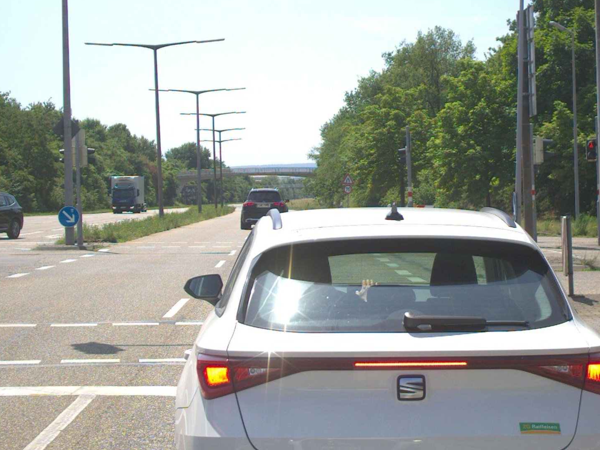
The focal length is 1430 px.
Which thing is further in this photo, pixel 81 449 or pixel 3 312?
pixel 3 312

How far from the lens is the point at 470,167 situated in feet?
213

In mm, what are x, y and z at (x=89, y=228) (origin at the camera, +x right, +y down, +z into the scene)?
(-6699, 114, 45445)

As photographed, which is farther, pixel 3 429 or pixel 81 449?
pixel 3 429

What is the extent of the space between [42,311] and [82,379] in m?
6.92

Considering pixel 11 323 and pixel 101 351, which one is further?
pixel 11 323

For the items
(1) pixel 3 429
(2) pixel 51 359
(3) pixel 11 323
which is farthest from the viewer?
(3) pixel 11 323

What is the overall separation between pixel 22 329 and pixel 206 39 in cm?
5534

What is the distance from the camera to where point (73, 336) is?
1520 cm

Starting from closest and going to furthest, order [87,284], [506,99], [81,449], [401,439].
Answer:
1. [401,439]
2. [81,449]
3. [87,284]
4. [506,99]

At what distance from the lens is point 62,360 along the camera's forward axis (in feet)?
42.5

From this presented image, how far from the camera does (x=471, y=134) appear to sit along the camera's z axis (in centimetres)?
6455

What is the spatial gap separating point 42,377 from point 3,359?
156 cm

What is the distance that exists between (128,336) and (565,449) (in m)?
10.7

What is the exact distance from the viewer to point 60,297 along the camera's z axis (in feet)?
67.9

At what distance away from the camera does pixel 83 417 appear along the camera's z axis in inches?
382

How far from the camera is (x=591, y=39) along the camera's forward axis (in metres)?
60.7

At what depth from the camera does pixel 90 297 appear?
68.4ft

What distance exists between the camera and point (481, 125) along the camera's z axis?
218 ft

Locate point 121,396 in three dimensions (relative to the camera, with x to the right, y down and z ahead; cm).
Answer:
(-134, 128, 1076)

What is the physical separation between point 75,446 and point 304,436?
4149mm

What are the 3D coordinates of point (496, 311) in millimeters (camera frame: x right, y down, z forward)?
(701, 306, 5082)

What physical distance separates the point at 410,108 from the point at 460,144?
9212 mm
